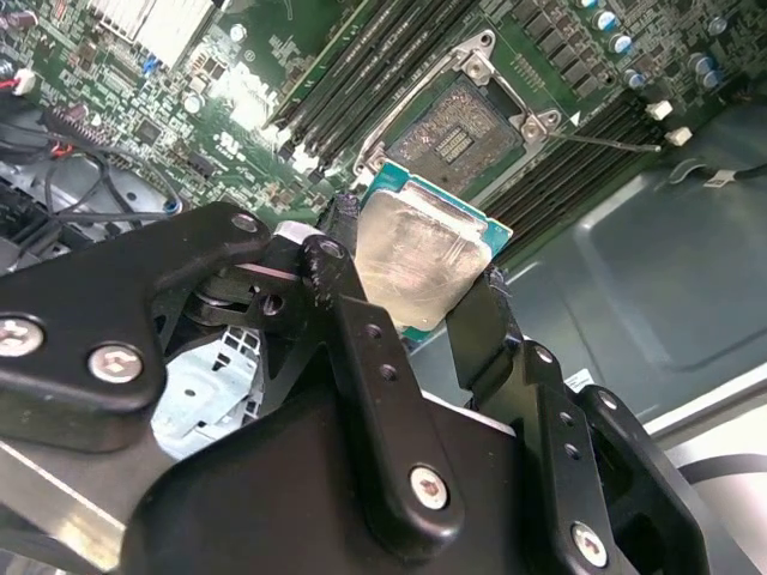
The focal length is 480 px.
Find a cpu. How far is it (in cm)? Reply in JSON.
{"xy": [426, 238], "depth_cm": 14.0}
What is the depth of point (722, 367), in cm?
17.6
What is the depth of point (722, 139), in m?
0.244
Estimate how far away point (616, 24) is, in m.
0.230
